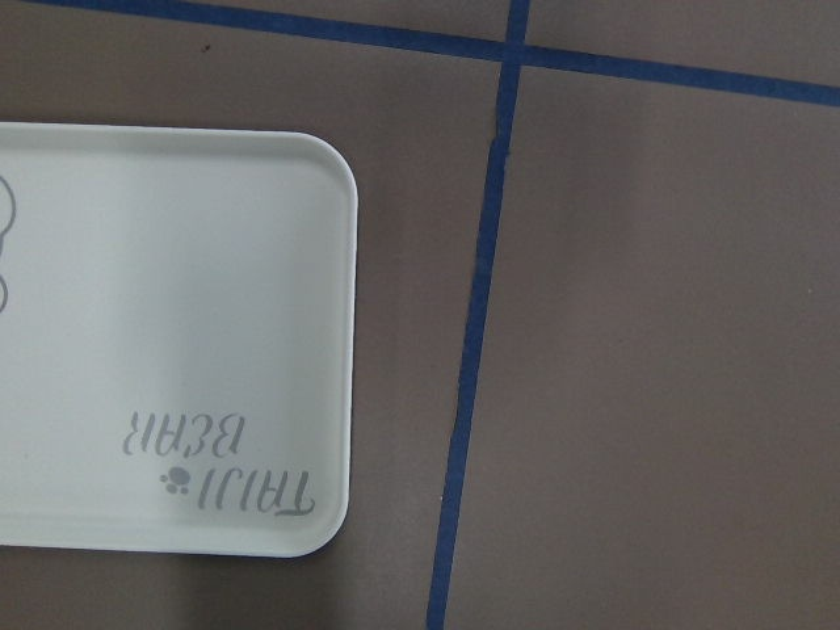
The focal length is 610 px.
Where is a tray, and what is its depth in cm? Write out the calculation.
Pixel: (179, 261)
Endpoints: (167, 550), (179, 129)
Size in the image = sqrt((179 - 167)^2 + (550 - 129)^2) = 421 px
Actual size ≈ 22.6 cm
Depth = focal length * actual size / size in the image = 610 * 22.6 / 421 = 32.7 cm
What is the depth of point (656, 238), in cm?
32.7
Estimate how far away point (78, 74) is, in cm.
31.7
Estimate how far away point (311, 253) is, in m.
0.324
